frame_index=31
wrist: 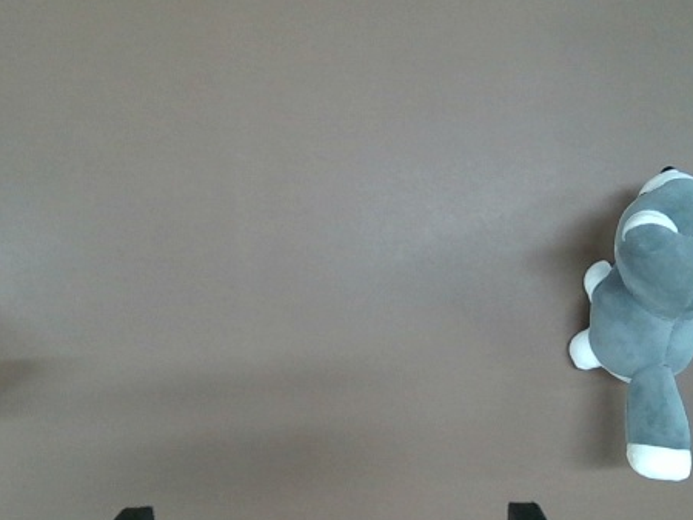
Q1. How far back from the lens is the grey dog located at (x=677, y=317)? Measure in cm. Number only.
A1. 49.5

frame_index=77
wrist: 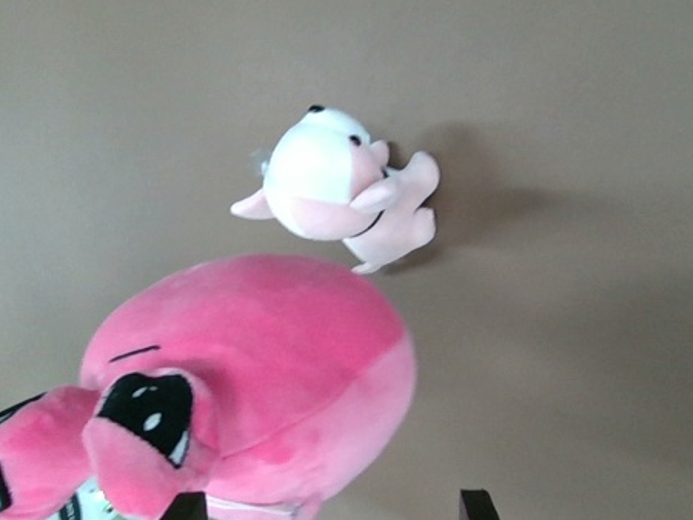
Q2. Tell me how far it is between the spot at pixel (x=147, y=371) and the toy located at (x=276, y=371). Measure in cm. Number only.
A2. 5.7

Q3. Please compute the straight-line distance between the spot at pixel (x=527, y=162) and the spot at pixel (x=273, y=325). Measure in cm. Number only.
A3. 35.4

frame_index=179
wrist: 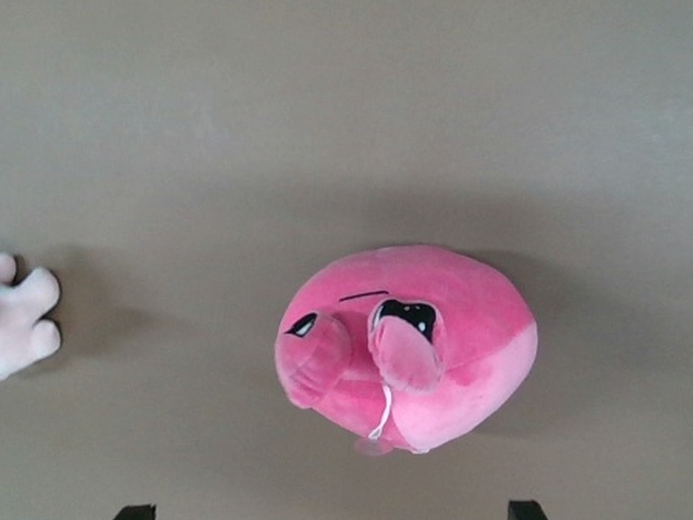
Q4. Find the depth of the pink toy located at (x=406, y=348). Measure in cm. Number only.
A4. 31.0

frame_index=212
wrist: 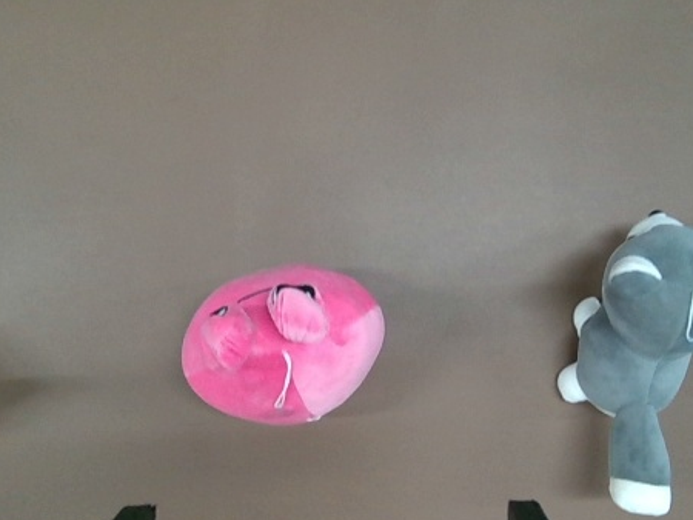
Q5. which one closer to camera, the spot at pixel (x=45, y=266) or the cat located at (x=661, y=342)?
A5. cat located at (x=661, y=342)

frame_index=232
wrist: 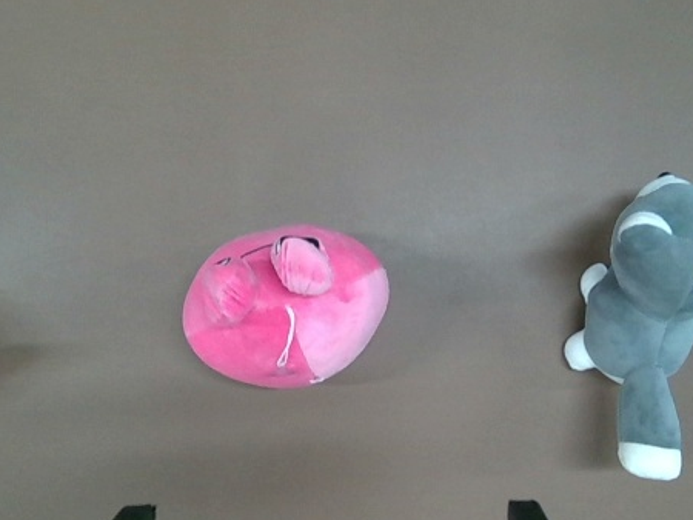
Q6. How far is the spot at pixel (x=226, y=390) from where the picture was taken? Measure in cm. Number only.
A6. 62.8

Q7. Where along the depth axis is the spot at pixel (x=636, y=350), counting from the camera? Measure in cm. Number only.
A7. 52.9

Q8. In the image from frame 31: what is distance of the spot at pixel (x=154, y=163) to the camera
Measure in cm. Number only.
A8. 63.0

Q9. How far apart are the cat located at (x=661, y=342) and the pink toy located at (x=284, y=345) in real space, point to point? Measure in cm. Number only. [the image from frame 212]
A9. 31.9

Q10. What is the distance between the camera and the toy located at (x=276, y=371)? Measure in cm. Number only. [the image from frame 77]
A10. 26.8

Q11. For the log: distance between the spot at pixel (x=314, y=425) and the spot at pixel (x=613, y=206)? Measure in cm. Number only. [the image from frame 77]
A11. 36.4

